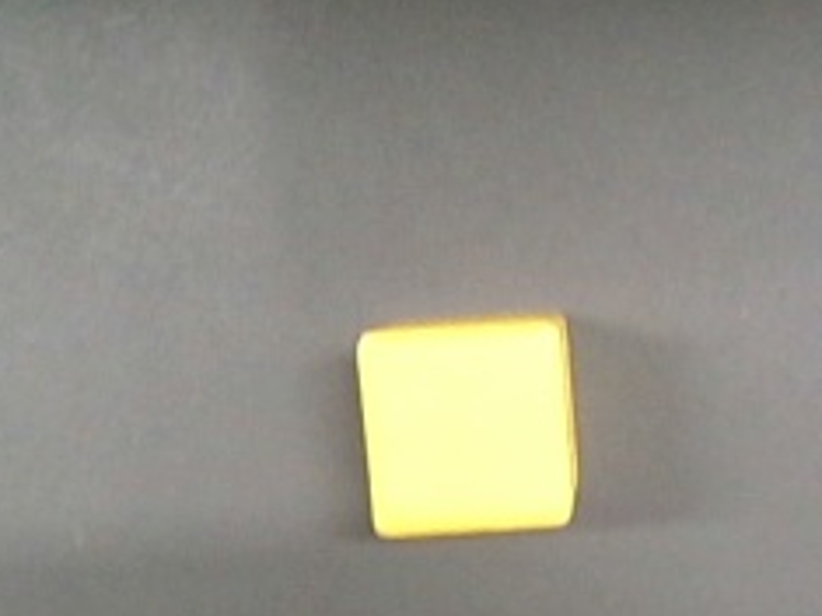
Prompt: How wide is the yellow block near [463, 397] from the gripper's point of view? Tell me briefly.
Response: 4.9 cm or so.

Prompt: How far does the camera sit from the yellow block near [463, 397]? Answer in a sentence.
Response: That's 32.4 cm.

